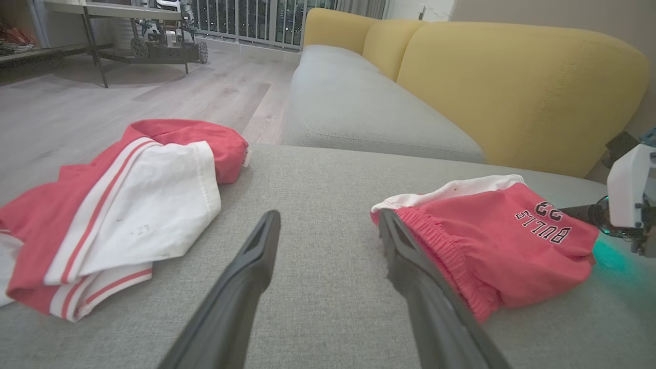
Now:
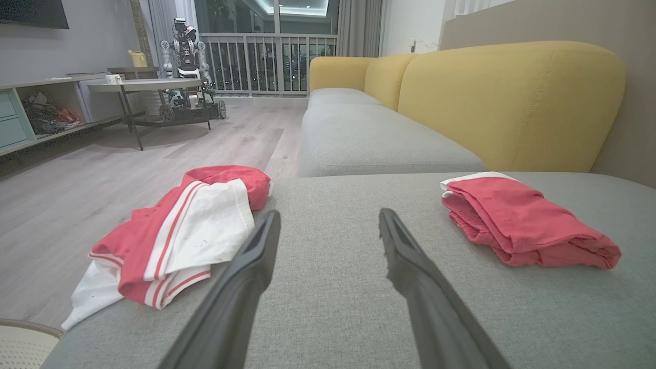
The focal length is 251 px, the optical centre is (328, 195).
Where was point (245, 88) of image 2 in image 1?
[231, 32]
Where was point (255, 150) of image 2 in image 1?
[237, 104]
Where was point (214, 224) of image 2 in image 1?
[163, 202]
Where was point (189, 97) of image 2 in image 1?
[167, 33]
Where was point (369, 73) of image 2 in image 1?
[370, 35]
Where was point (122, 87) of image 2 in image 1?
[85, 9]
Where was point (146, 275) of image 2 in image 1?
[49, 278]
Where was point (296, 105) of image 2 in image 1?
[287, 60]
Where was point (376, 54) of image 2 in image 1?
[380, 15]
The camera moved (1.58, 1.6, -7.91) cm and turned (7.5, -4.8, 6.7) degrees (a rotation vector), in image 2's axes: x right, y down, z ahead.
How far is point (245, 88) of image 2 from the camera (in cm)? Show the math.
Match in image 1: (231, 32)
Lens distortion: small
With the camera's turn undone = (231, 32) rotated by (-7.5, 4.8, -6.7) degrees = (245, 89)
Disparity in y = 89 − 88 = 1 px, too small to triangulate
Depth by eye ≈ 395.5 cm
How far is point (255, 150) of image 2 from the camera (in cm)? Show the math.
Match in image 1: (237, 104)
Lens distortion: small
With the camera's turn undone = (237, 104) rotated by (-7.5, 4.8, -6.7) degrees = (255, 151)
Disparity in y = 151 − 150 = 1 px, too small to triangulate
Depth by eye ≈ 192.8 cm
